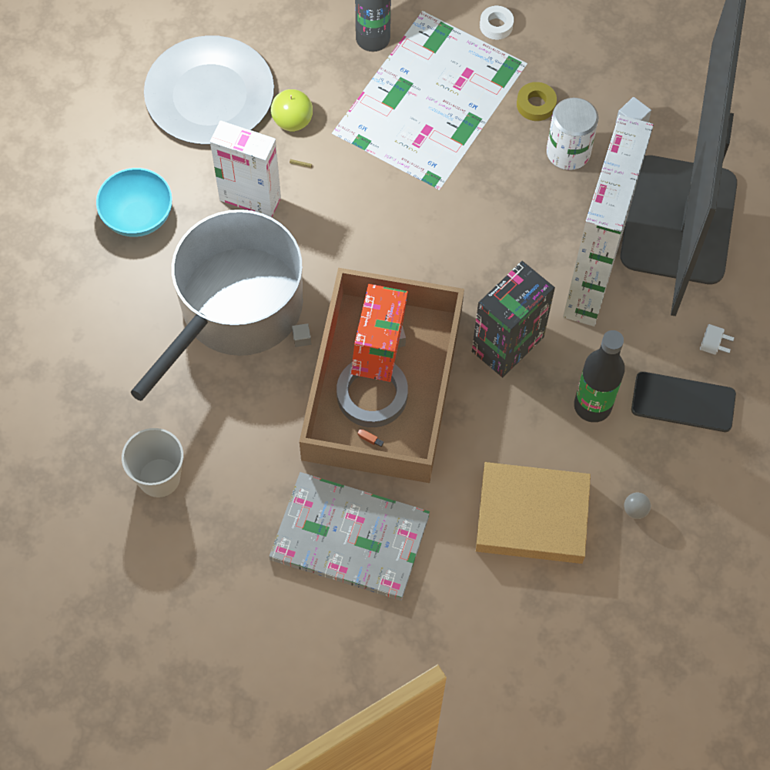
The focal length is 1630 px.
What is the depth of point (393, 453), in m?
2.504
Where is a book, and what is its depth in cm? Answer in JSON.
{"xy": [349, 536], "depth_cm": 243.3}
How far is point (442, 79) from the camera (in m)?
2.793
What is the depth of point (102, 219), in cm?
261.7
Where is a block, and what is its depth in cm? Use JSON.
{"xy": [301, 335], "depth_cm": 256.0}
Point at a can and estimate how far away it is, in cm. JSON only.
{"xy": [572, 133], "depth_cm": 262.2}
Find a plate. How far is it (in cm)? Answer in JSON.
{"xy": [208, 87], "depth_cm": 277.7}
